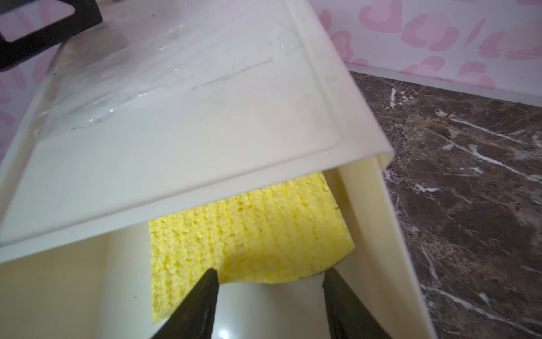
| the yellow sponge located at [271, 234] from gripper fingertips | 0.020 metres |
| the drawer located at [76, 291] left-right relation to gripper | Left |
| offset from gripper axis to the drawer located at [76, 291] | 0.113 metres left and 0.021 metres down |
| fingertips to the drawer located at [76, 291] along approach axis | 0.006 metres |
